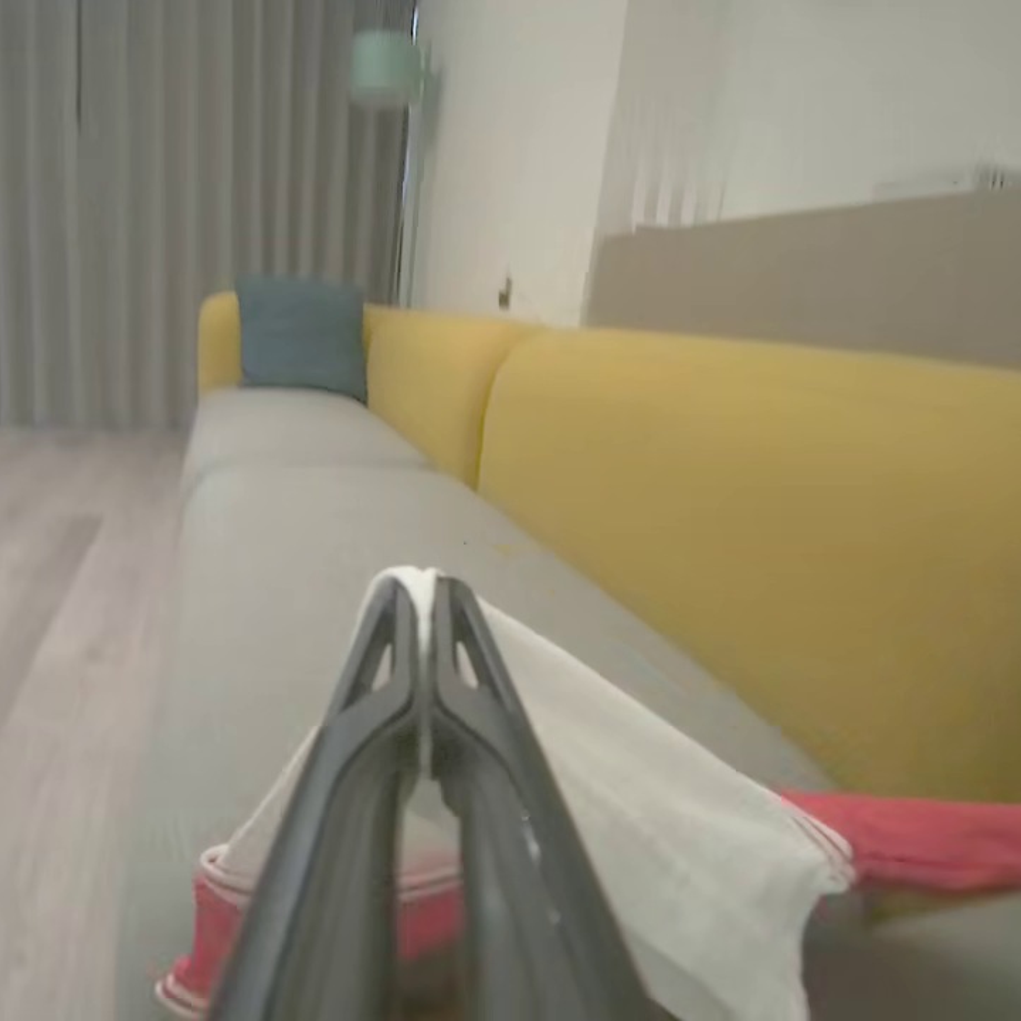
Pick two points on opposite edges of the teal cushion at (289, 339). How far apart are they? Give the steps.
Actual span: about 42.7 cm
Edge pixels: (241, 339), (360, 339)
Apparent span = 360 - 241 = 119 px
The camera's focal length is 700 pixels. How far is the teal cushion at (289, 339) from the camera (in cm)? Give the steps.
Depth = focal length * actual span / apparent span = 700 * 42.7 / 119 = 251.2 cm
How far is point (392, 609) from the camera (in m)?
0.096
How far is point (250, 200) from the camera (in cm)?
317.8
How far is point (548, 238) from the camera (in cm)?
190.4
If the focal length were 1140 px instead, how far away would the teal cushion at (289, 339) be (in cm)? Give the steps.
Depth = focal length * actual span / apparent span = 1140 * 42.7 / 119 = 409.1 cm
